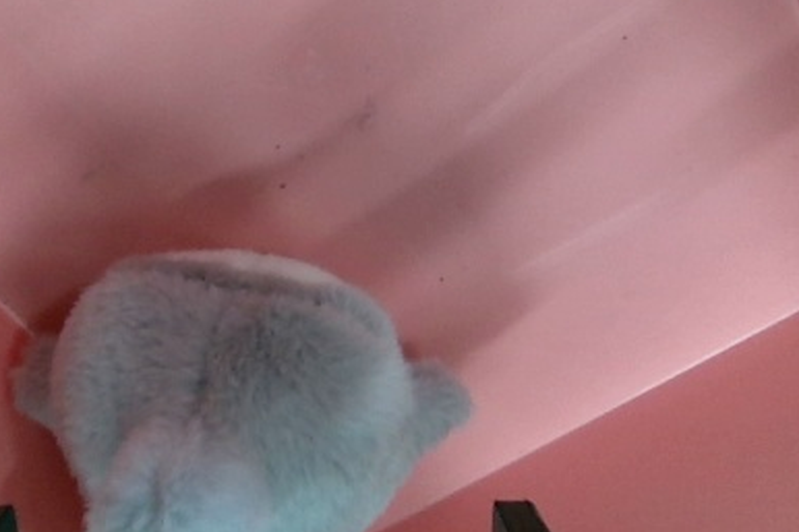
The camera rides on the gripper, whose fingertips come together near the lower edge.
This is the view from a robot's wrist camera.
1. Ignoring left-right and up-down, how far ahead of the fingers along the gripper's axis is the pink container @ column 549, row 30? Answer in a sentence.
Only counting the approach direction, the pink container is forward of the fingertip plane by 1.7 inches.
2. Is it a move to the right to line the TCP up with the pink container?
Yes.
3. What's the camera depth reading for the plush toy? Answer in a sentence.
The camera is separated from the plush toy by 6.3 inches.
